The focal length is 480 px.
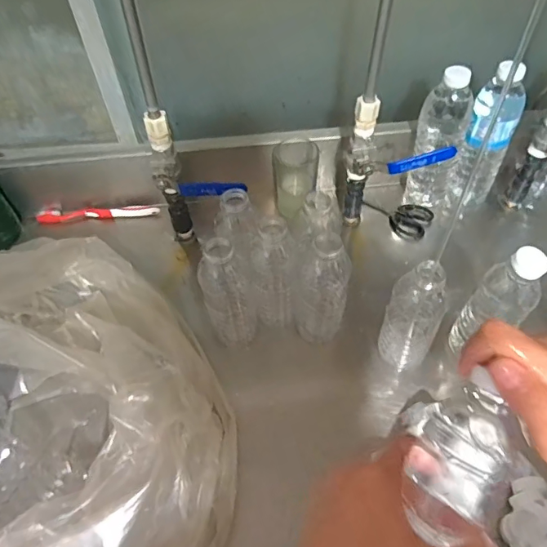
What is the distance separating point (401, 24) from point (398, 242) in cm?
30.7

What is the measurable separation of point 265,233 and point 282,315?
0.150 metres

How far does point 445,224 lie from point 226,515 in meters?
0.496

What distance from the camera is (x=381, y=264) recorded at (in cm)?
69.2

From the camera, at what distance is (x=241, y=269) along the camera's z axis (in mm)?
516

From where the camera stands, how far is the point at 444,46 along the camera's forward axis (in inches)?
26.67

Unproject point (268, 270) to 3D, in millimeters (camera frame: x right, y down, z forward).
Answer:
(-6, -3, 530)

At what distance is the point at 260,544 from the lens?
479 mm

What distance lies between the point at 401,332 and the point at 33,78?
2.096 ft

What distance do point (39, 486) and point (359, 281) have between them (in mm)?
469

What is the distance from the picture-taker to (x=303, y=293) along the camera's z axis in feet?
1.755

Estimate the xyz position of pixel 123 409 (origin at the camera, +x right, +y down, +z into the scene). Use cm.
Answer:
(-13.8, 12.5, 43.9)

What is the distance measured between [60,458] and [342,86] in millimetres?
617

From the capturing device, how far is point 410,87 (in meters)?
0.715

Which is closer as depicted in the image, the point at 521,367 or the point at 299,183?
the point at 521,367

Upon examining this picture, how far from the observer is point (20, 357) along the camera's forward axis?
1.844 ft

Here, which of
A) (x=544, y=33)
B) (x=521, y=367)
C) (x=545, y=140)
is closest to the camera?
(x=521, y=367)

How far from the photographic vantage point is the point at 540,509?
46.1cm

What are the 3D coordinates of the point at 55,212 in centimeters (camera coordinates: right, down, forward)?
(-33.7, -9.4, 73.8)

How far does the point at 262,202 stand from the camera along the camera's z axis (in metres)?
0.740

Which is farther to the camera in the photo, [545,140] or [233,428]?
[545,140]

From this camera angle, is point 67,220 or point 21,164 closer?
point 21,164

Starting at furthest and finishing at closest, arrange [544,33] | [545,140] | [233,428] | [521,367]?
[544,33] > [545,140] > [233,428] > [521,367]
